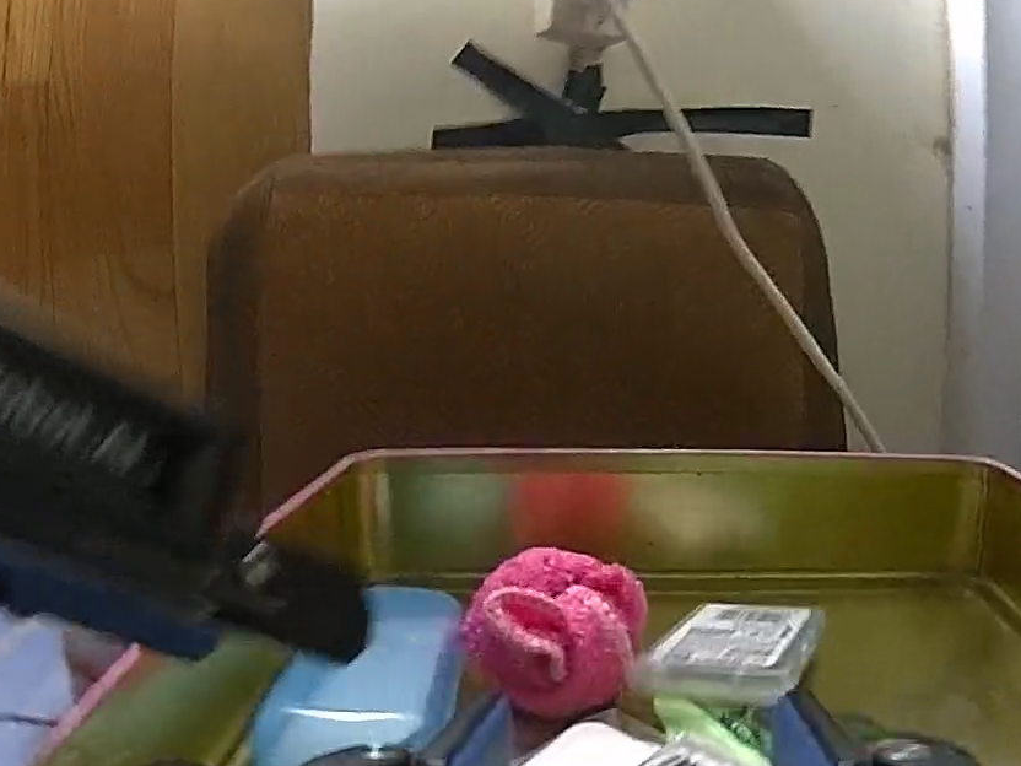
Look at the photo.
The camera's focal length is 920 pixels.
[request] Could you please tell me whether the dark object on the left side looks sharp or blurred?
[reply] It looks blurred.
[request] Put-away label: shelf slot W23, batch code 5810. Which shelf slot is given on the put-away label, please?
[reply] Slot W23
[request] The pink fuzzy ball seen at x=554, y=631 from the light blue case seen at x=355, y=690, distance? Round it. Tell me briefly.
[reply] 3 inches
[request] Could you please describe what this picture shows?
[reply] A shiny gold-toned tray holds several small items, including a bright pink fuzzy bundle, with a brown chair back and a wall behind it and a blurry dark object at the left.
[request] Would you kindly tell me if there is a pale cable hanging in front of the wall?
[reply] Yes, a pale cable hangs down in front of the wall.
